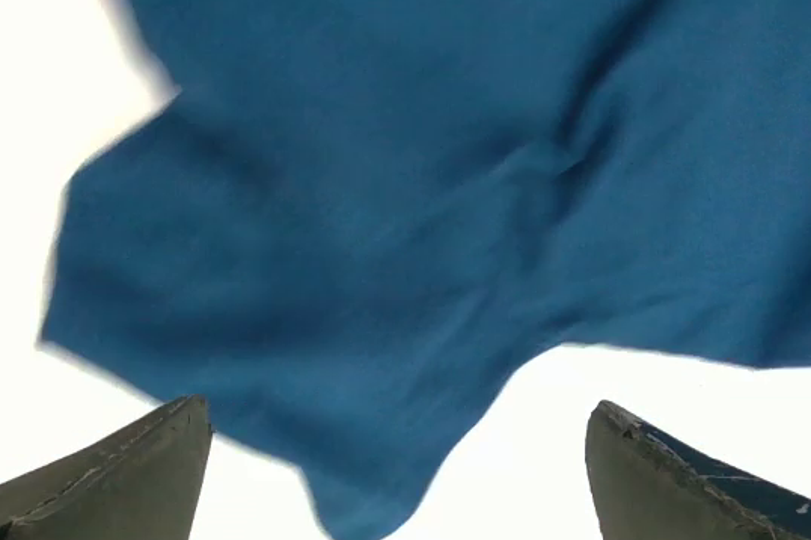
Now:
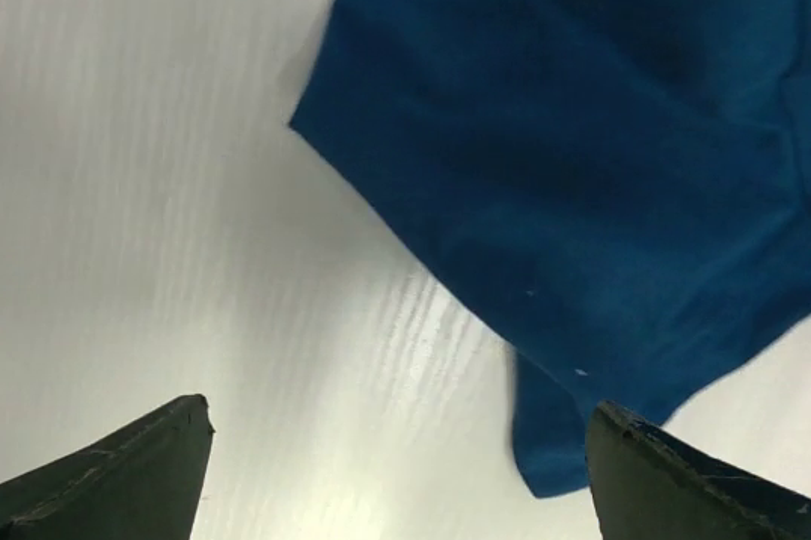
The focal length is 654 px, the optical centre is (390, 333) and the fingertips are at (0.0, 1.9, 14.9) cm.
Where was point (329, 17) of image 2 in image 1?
[57, 254]
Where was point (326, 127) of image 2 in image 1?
[72, 331]
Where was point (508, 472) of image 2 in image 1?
[323, 538]
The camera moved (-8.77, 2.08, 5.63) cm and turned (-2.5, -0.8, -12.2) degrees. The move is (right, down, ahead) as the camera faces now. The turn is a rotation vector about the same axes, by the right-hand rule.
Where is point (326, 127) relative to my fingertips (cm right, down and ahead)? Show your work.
Same point in image 1: (72, 331)
Lens distortion: small
Corrected for the turn = (72, 331) rotated by (2.5, 0.8, 12.2) degrees = (93, 237)
Disparity in x = 93 − 326 = -233 px
Pixels from centre = 93 − 390 = -297 px
Depth = (focal length × move right − pixels from centre × move ahead) ÷ disparity = (654 × (-8.77) − (-297) × 5.63) ÷ (-233) = (-5735.58 − (-1672.11)) ÷ (-233) = -4063.47 ÷ (-233) = 17.4 cm
Right of the camera = (x − centre x) × depth ÷ focal length = (326 − 390) × 17.4 ÷ 654 = -1.7 cm
Down from the camera = (y − centre y) × depth ÷ focal length = (127 − 333) × 17.4 ÷ 654 = -5.5 cm
Offset = (right, down, depth) − fingertips = (-1.7, -5.5, 17.4) − (0.0, 1.9, 14.9) = (-1.7, -7.4, 2.5) cm
Between the fingers? no
